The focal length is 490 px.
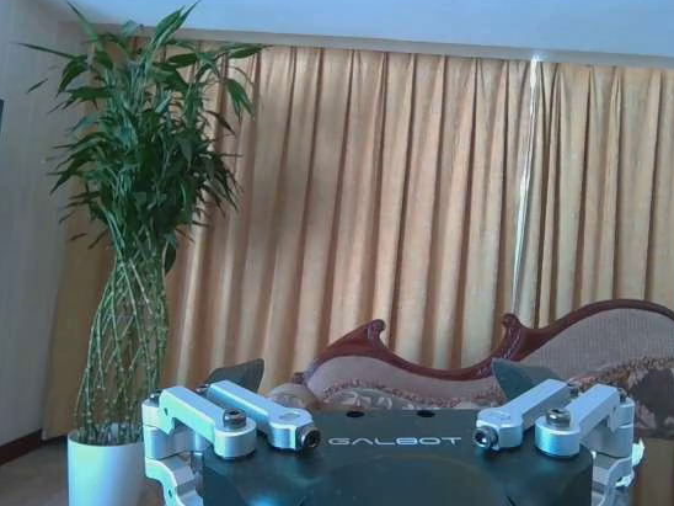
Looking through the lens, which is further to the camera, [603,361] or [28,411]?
[28,411]

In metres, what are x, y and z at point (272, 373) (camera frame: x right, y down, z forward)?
(-0.341, 0.640, 2.574)

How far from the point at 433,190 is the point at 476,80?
0.663 metres

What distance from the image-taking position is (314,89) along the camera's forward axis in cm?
273.7

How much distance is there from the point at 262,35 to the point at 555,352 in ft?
7.116

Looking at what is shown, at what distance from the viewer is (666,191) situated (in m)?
2.535

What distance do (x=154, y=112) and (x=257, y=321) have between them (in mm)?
1237

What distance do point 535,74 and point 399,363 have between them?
177.9 cm

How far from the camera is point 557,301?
255.1 cm

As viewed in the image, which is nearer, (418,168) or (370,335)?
(370,335)

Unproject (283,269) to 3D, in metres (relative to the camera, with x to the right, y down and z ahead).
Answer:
(-0.294, 0.089, 2.690)

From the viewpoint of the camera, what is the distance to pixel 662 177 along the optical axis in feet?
8.353

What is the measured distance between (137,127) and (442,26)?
1.452 m

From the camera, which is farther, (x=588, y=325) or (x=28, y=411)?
(x=28, y=411)

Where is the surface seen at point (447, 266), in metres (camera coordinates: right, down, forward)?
(0.592, 0.073, 2.584)

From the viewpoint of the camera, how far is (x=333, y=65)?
2.739 meters

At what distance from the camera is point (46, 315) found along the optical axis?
8.762ft

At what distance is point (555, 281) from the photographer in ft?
8.393

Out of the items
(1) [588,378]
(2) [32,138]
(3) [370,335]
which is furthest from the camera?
(2) [32,138]

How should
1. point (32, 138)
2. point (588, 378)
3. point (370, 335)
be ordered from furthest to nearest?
point (32, 138) → point (370, 335) → point (588, 378)

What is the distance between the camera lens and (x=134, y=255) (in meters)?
2.009

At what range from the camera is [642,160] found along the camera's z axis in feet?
8.420

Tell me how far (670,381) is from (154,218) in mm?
2061
